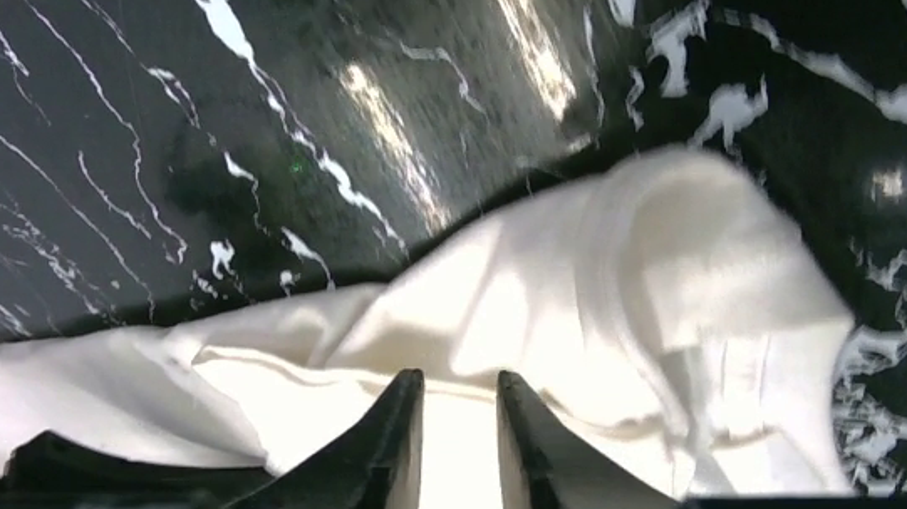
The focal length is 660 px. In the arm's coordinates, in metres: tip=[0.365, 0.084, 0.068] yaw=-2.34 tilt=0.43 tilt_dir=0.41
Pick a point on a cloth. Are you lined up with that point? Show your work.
Cloth: at (651, 293)
Going straight down, the gripper lands at: (524, 270)
Gap right in the image ~ 0.034 m
Gap up in the image ~ 0.002 m
Image right, in the arm's axes = (cos(yaw), sin(yaw)) = (cos(-2.34), sin(-2.34)) = (-0.696, -0.718)
Image up, in the arm's axes = (-sin(yaw), cos(yaw)) = (0.718, -0.696)
Move = gap right * image right + gap up * image up = 0.034 * (-0.696, -0.718) + 0.002 * (0.718, -0.696) = (-0.022, -0.026) m
Target = tip + move = (0.365, 0.084) + (-0.022, -0.026) = (0.343, 0.058) m
Length of the move = sqrt((-0.022)**2 + (-0.026)**2) = 0.034 m
Lined up (within 0.02 m)? 0.034 >= 0.02, so no
